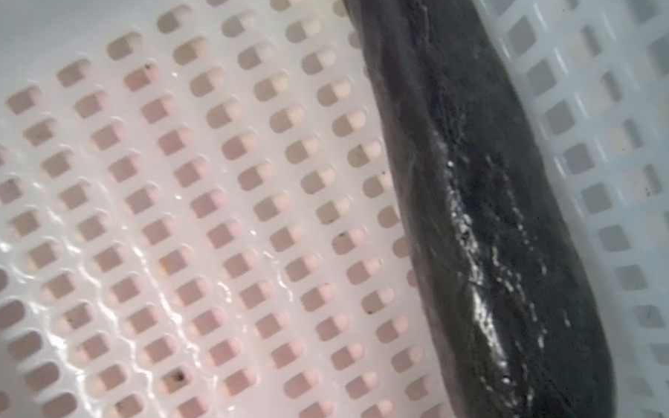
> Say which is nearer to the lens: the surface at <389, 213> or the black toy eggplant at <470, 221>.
The black toy eggplant at <470, 221>.
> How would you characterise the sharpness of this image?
Soft and slightly blurry.
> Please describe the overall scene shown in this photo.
A dark, glossy, elongated object lies on a pale plastic surface perforated with rows of holes, resembling the inside of a basket or crate. The object occupies the right side of the view, and a perforated wall rises beside it.
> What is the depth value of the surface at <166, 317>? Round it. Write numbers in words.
Fifteen centimetres.
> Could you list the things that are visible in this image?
A dark, shiny, elongated object and a white perforated plastic container are visible.
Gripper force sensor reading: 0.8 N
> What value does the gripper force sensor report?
0.8 N.
